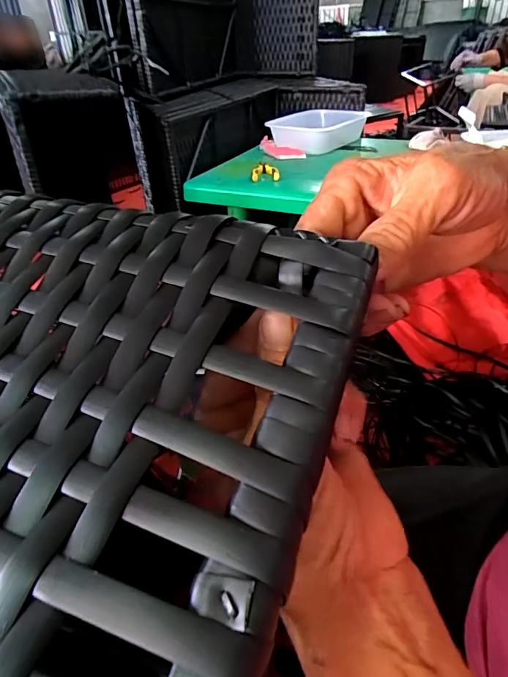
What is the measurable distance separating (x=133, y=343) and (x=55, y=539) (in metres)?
0.06

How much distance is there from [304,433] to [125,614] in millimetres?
56

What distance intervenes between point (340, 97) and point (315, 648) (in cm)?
147.4

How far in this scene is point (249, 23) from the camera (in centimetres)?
143.3

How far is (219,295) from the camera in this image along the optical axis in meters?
0.14

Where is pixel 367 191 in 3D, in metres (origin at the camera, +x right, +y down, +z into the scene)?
(0.051, -0.066, 0.192)

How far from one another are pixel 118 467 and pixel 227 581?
0.04 metres

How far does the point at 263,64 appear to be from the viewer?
151.2 centimetres

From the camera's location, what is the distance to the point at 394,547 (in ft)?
0.52

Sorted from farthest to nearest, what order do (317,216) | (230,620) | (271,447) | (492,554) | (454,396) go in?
(454,396) → (492,554) → (317,216) → (271,447) → (230,620)

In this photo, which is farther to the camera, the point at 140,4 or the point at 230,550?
the point at 140,4

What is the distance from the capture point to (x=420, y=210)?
0.17 m

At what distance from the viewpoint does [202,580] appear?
92 millimetres

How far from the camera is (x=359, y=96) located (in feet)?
4.21

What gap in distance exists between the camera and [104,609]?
0.09 meters

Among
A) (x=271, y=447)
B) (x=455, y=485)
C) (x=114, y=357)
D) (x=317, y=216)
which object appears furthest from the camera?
(x=455, y=485)

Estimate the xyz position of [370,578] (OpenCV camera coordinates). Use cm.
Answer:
(4.0, 8.2, 14.6)

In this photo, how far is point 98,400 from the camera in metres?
0.12

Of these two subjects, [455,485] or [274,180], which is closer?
[455,485]

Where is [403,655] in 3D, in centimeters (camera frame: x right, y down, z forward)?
(5.0, 10.6, 14.3)

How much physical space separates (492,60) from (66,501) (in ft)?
9.63

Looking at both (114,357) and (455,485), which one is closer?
(114,357)

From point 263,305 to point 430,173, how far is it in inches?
3.66
